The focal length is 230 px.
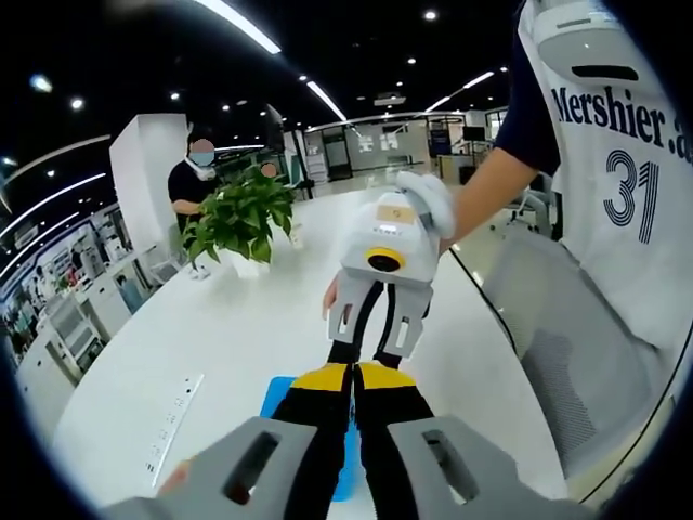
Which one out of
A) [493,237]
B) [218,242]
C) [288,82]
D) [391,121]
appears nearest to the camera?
[218,242]

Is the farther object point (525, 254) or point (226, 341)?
point (226, 341)

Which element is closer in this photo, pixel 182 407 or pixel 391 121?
pixel 182 407

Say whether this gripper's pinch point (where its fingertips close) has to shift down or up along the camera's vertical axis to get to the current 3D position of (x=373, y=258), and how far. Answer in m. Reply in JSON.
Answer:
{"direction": "up", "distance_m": 0.061}

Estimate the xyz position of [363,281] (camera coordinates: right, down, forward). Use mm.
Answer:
(12, 17, 198)

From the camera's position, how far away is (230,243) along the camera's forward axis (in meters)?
0.55

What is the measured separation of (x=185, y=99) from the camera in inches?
80.99

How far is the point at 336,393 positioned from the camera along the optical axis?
8.3cm

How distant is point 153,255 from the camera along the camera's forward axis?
193.6 cm

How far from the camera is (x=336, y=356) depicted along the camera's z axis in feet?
0.58

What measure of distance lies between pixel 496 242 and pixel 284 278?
7.775 ft

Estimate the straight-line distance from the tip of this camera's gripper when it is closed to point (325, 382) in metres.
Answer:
0.03

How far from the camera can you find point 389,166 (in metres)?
5.58

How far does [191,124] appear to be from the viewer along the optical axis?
248.5cm

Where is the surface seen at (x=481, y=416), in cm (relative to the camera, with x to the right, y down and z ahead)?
(17.4, 20.3, 21.0)

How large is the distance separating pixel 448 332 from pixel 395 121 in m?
6.23

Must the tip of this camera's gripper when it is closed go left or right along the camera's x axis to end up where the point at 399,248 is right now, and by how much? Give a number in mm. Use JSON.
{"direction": "right", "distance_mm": 29}

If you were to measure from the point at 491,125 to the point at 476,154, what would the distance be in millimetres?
1659

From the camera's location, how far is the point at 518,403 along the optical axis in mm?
202

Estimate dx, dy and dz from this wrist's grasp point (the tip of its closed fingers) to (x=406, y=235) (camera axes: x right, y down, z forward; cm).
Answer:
(3.4, -7.5, 2.9)

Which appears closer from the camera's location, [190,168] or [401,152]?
[190,168]

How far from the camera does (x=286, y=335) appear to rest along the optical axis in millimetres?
437

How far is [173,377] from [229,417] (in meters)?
0.20

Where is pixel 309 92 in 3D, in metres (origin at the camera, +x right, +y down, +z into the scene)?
(-0.805, -3.420, 3.649)

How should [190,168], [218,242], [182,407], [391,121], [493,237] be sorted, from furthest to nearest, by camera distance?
1. [391,121]
2. [493,237]
3. [190,168]
4. [218,242]
5. [182,407]

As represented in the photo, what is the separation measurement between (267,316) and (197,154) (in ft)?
4.15

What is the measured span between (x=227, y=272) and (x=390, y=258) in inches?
31.26
